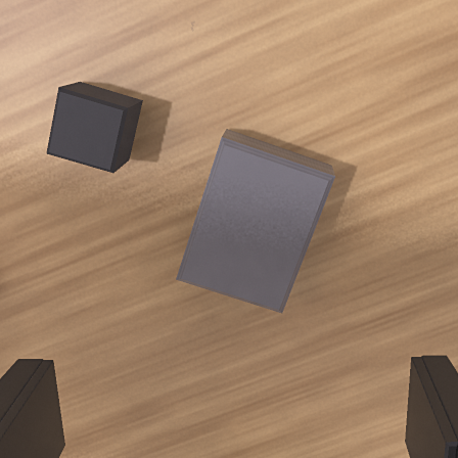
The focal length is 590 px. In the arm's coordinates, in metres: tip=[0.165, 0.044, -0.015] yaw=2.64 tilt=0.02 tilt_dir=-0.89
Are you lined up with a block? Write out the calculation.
Block: at (255, 221)
Going straight down, the gripper lands at: (246, 319)
Offset right in the picture: about 0.004 m
Offset up in the picture: about 0.034 m
Picture right, in the arm's axes = (cos(yaw), sin(yaw)) = (cos(2.64), sin(2.64)) = (-0.877, 0.481)
Picture up, in the arm's axes = (-sin(yaw), cos(yaw)) = (-0.481, -0.877)
Move = offset right * picture right + offset up * picture up = 0.004 * (-0.877, 0.481) + 0.034 * (-0.481, -0.877) = (-0.020, -0.028) m
Target = tip + move = (0.165, 0.044) + (-0.020, -0.028) = (0.145, 0.016) m
Distance to move = sqrt((-0.020)^2 + (-0.028)^2) = 0.034 m
Lined up (within 0.02 m)? 0.034 >= 0.02, so no
